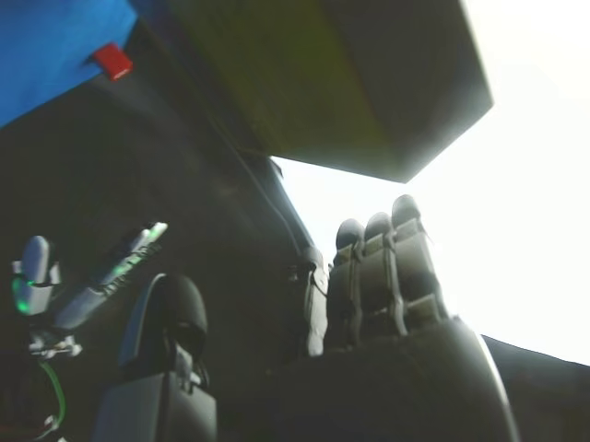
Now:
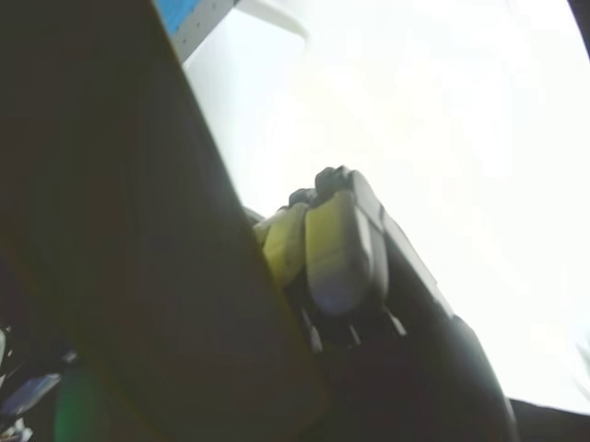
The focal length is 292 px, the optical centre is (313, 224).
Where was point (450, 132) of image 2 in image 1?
[509, 67]
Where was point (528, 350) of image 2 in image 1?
[553, 311]
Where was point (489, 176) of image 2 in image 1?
[545, 121]
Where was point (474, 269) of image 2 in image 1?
[511, 224]
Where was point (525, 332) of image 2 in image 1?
[553, 293]
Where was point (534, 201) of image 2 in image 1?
out of view
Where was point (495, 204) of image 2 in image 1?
[547, 154]
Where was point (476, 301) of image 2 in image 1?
[507, 257]
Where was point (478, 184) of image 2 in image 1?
[532, 130]
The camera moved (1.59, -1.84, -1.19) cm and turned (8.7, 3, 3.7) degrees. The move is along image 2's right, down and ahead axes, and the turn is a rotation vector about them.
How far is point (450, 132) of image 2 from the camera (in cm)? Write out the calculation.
Same point in image 1: (509, 67)
Lens distortion: too large to triangulate
Estimated depth: about 29.7 cm
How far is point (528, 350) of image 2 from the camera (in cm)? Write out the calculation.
Same point in image 1: (553, 311)
Lens distortion: too large to triangulate
Estimated depth: about 35.5 cm
